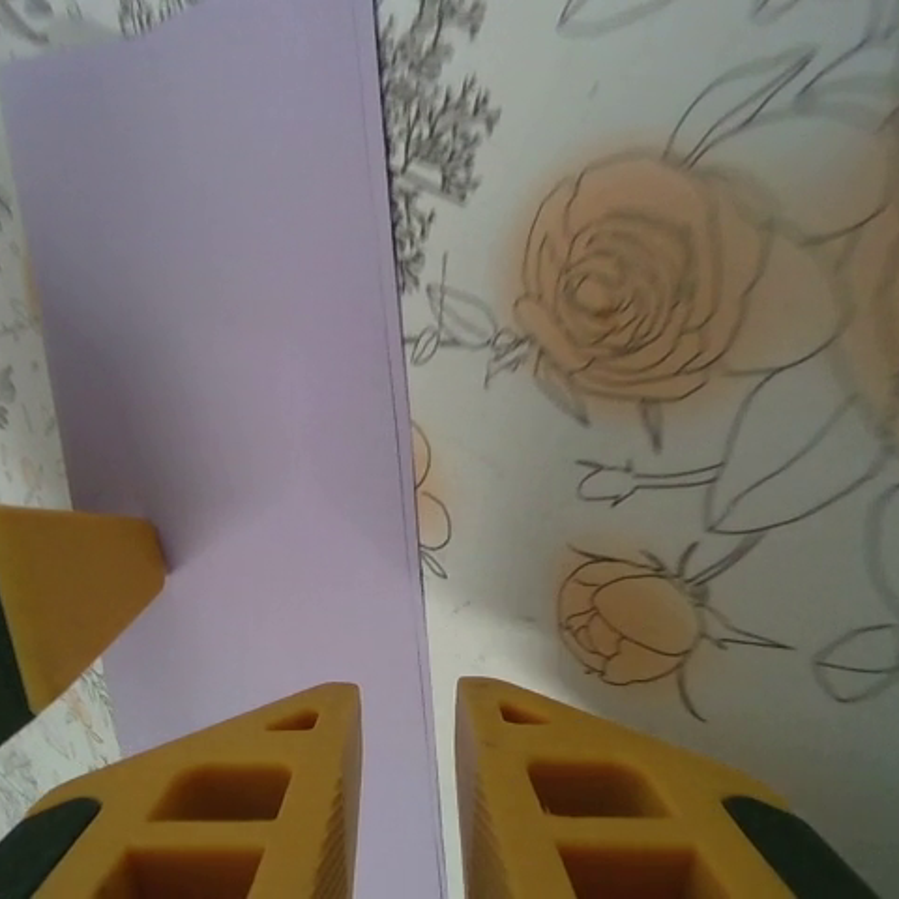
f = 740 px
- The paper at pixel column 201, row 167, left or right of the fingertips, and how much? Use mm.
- left: 35 mm
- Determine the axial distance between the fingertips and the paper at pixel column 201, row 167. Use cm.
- approximately 6.5 cm
